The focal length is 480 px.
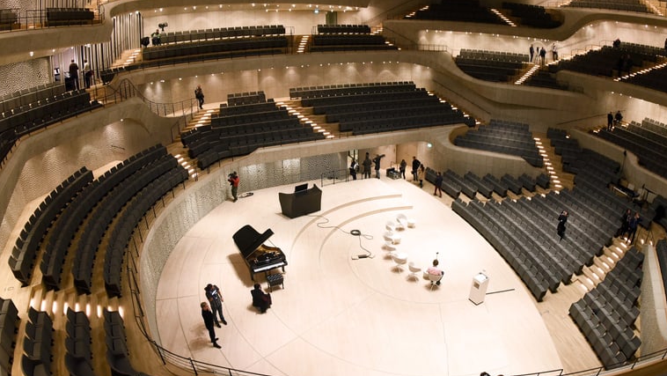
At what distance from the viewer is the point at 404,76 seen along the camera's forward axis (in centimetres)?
2202

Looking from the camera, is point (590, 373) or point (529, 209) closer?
point (590, 373)

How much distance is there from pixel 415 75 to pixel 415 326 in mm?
14885

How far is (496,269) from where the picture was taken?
11718 millimetres

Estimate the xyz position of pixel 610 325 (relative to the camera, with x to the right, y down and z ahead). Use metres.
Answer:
(5.32, 2.64, 9.10)

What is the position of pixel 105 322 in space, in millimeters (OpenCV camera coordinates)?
(-3289, 1943, 7111)

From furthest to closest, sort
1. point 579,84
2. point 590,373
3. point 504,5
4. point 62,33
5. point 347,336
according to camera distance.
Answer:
point 504,5 > point 579,84 > point 62,33 > point 347,336 > point 590,373

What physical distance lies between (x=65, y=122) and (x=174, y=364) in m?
7.02

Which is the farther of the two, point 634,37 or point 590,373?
point 634,37

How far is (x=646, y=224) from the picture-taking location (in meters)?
12.6

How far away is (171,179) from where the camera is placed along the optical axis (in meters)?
12.8

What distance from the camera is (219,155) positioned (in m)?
15.1

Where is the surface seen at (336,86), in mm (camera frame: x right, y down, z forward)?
(147, -4384, 20920)

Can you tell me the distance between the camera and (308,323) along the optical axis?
9.72 meters

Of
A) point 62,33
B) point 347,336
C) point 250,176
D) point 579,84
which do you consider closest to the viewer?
point 347,336

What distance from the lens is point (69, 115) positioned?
12084 mm

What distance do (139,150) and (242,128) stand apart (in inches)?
131

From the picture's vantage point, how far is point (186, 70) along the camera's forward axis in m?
17.1

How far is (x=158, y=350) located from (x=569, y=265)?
9.15 meters

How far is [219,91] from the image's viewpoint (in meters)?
19.0

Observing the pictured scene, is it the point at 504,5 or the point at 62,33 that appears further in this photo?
the point at 504,5

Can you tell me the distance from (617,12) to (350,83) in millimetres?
12382

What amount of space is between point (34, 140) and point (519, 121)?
55.6ft
